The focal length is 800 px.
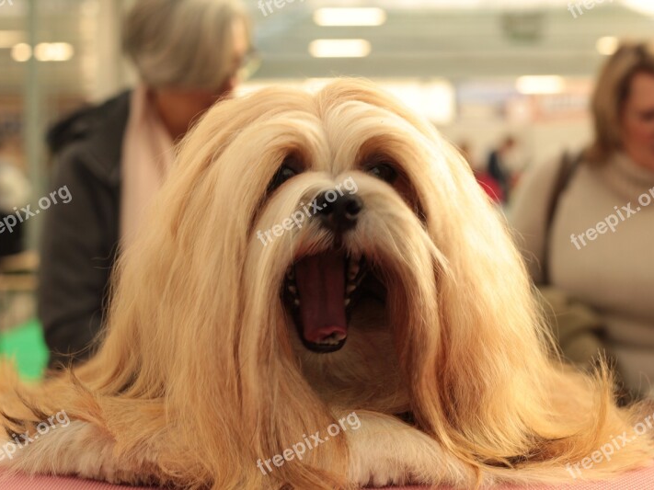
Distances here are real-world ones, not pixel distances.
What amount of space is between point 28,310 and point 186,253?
543 cm

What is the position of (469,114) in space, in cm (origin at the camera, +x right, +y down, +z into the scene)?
(84, -77, 468)

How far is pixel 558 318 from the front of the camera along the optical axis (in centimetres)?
204

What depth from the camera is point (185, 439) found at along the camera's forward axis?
3.16 feet

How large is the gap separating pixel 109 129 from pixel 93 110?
0.43 feet

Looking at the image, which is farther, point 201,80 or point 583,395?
point 201,80

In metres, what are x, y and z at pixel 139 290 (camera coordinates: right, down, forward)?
(-0.26, 0.06, 1.09)

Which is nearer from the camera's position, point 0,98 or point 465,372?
point 465,372

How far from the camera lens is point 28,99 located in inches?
217

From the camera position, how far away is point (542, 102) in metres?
5.07

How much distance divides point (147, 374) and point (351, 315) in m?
0.29

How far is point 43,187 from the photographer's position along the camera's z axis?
5.67 m

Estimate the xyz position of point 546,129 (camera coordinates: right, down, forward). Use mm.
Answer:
(1300, -686, 4711)

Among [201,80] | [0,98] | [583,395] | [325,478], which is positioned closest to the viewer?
[325,478]

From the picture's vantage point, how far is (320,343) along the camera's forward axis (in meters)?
1.02

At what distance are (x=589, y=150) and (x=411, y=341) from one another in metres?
1.58

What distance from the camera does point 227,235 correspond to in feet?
3.19

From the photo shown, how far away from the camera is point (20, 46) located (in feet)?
18.0

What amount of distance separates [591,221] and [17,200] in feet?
13.8

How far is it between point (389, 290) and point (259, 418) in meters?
0.23

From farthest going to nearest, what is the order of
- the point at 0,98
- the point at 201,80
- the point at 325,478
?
the point at 0,98 → the point at 201,80 → the point at 325,478

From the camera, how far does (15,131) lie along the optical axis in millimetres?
5416
